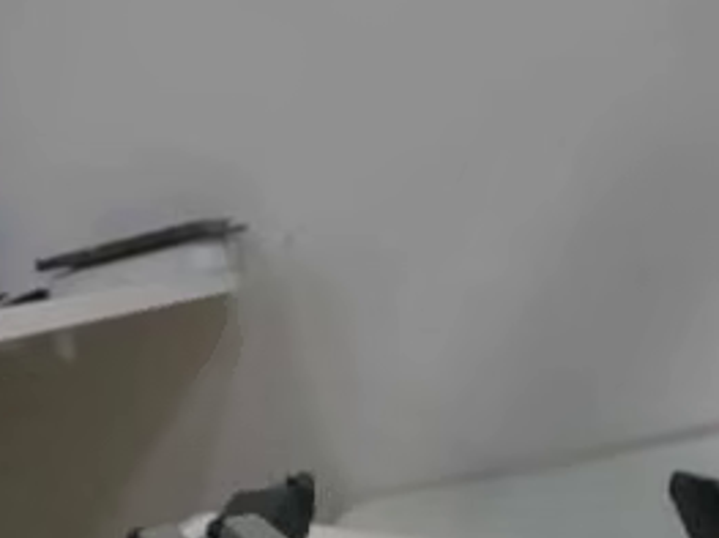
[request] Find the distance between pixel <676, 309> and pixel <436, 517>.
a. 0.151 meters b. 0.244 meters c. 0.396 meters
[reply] b
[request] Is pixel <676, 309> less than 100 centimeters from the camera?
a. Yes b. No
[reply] a
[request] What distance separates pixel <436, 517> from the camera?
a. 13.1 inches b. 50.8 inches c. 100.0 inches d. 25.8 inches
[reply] d
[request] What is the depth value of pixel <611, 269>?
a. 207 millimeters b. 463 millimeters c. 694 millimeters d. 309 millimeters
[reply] c
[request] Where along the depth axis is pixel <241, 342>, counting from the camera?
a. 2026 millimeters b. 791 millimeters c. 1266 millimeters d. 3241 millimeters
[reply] b
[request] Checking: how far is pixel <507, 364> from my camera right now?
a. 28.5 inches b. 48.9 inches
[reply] a
